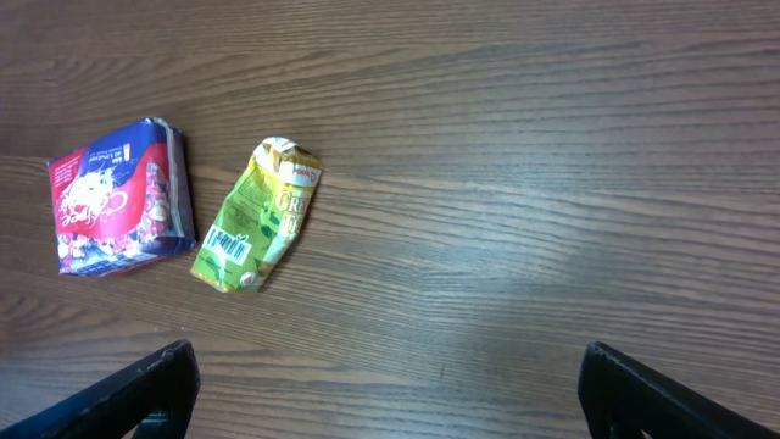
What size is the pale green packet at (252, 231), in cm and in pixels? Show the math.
Physical size ≈ 12.9 cm
Endpoints: (218, 288), (302, 149)
Size in pixels = sqrt((302 - 218)^2 + (288 - 149)^2) = 162 px
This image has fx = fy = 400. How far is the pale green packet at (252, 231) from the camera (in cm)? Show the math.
Distance = focal length * physical size / size in pixels = 400 * 12.9 / 162 = 31.9 cm
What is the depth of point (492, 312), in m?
0.31
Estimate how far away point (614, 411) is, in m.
0.08
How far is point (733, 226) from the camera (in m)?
0.27
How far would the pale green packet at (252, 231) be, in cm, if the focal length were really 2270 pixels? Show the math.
Distance = focal length * physical size / size in pixels = 2270 * 12.9 / 162 = 180.8 cm
